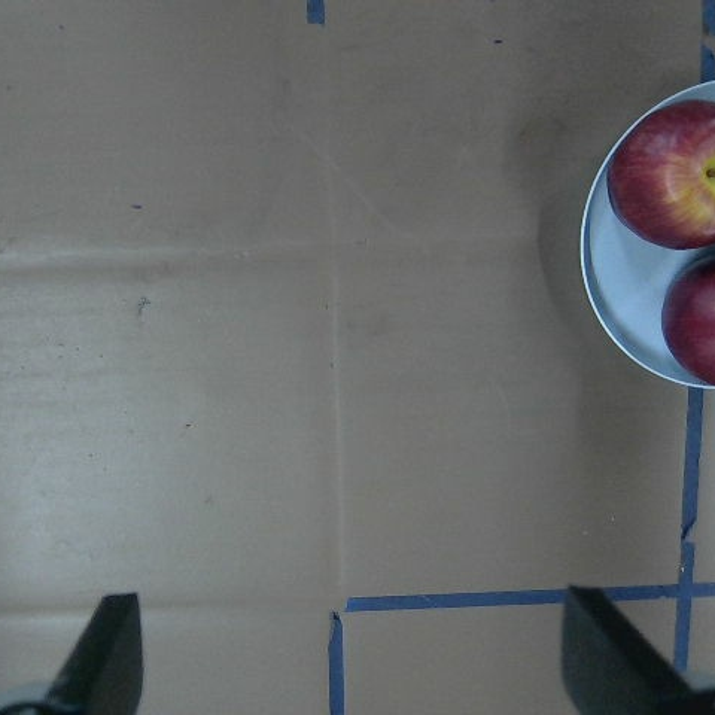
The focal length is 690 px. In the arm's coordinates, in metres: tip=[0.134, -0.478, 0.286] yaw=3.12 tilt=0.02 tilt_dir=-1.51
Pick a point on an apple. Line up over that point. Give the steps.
Apple: pixel (688, 172)
Where the gripper would land: (317, 409)
Offset right in the image ≈ 0.190 m
Offset up in the image ≈ 0.131 m
Image right, in the arm's axes = (cos(yaw), sin(yaw)) = (cos(3.12), sin(3.12)) = (-1.000, 0.022)
Image up, in the arm's axes = (-sin(yaw), cos(yaw)) = (-0.022, -1.000)
Move = offset right × image right + offset up × image up = 0.190 × (-1.000, 0.022) + 0.131 × (-0.022, -1.000) = (-0.193, -0.127) m
Target = tip + move = (0.134, -0.478) + (-0.193, -0.127) = (-0.059, -0.605) m
Length of the move = √((-0.193)² + (-0.127)²) = 0.231 m
Lined up already (within 0.02 m)? 0.231 ≥ 0.02, so no
